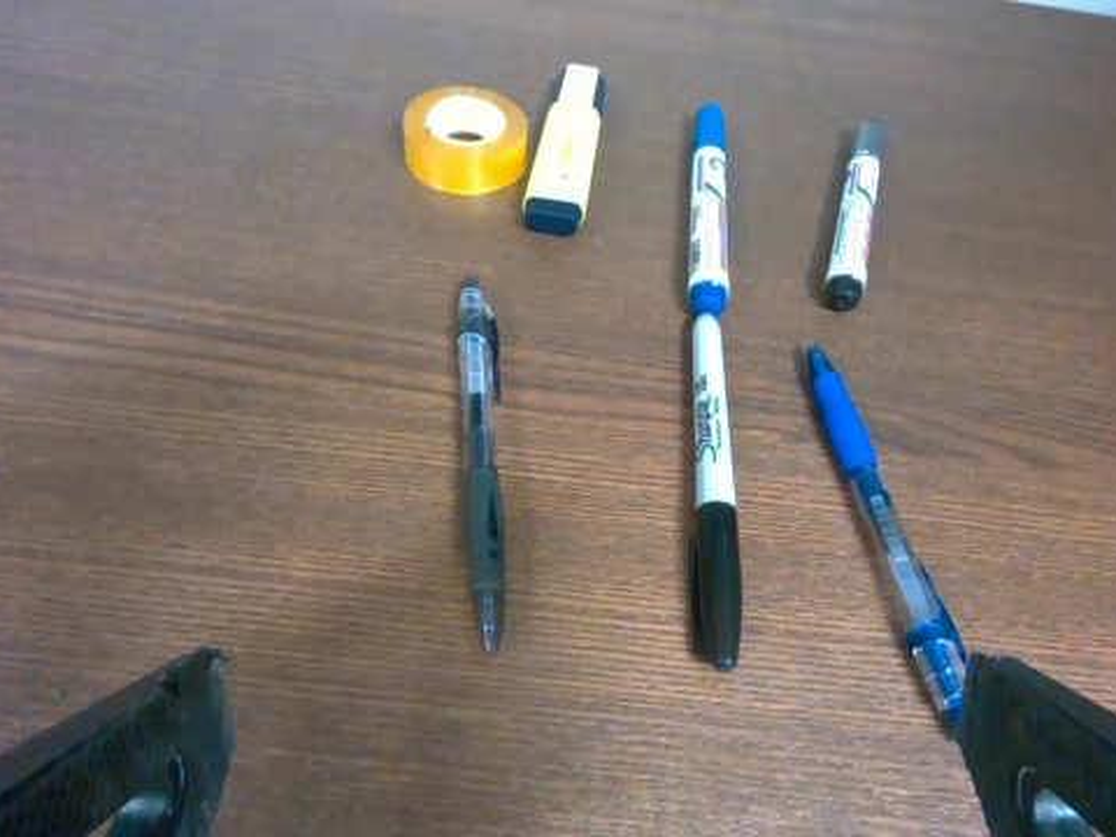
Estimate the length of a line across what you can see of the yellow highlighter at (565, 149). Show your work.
Physical size ≈ 2.6 cm
Endpoints: (538, 144), (595, 155)
Size in pixels = sqrt((595 - 538)^2 + (155 - 144)^2) = 58 px
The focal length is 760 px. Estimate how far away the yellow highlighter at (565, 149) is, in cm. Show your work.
Distance = focal length * physical size / size in pixels = 760 * 2.6 / 58 = 34.1 cm
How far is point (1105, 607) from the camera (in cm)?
24.1
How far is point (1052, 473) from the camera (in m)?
0.273
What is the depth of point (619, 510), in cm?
24.1
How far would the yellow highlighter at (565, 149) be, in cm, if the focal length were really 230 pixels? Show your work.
Distance = focal length * physical size / size in pixels = 230 * 2.6 / 58 = 10.3 cm
